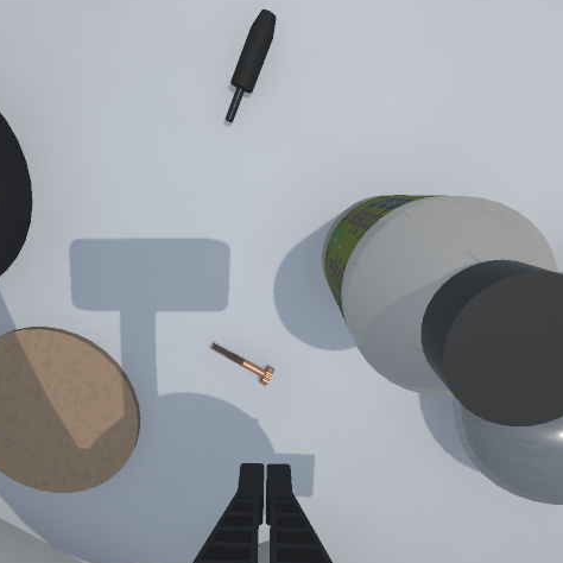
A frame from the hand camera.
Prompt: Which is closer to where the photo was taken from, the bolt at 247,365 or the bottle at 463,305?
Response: That would be the bottle.

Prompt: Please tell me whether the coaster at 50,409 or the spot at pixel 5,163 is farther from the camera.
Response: The coaster at 50,409 lies farther out.

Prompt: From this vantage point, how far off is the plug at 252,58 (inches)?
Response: 6.5 inches.

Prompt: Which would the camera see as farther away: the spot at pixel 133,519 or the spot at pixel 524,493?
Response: That's the spot at pixel 133,519.

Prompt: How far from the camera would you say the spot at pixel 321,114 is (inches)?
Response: The spot at pixel 321,114 sits about 7.0 inches away.

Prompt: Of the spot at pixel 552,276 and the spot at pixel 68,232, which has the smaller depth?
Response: That would be the spot at pixel 552,276.

